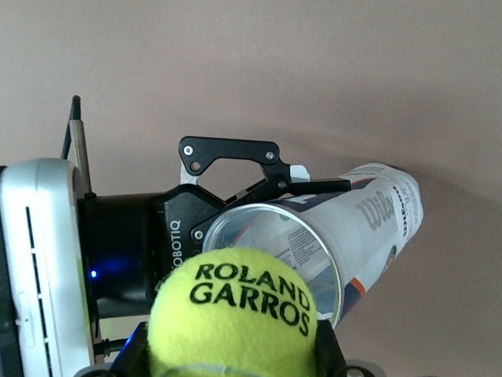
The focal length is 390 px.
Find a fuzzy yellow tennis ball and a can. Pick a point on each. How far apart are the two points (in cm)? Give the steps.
Fuzzy yellow tennis ball: at (232, 336), depth ≈ 11.6 cm
Can: at (339, 238), depth ≈ 17.3 cm
Offset across the image ≈ 4.9 cm
Depth offset = 17.3 - 11.6 = 5.7 cm
Total distance = sqrt(offset across the image^2 + depth offset^2) = sqrt(4.9^2 + 5.7^2) = 7.5 cm
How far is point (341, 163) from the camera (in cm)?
37.2
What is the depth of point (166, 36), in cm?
46.8
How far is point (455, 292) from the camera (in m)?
0.336
